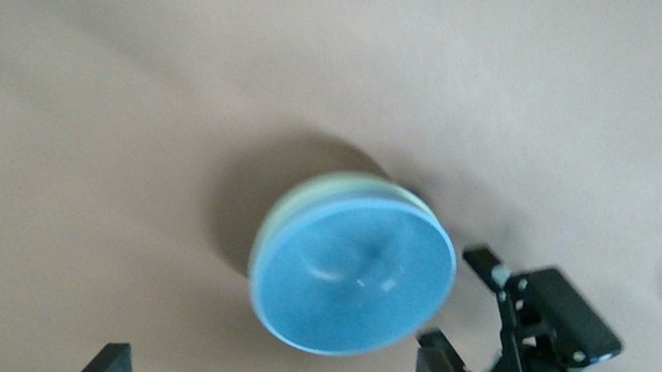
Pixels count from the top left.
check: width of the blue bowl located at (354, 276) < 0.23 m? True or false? true
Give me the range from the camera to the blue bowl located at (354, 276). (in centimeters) around 36.8 cm
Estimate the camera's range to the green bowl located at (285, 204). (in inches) around 12.9 in
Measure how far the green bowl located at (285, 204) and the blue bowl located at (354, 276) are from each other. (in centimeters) around 8.5 cm
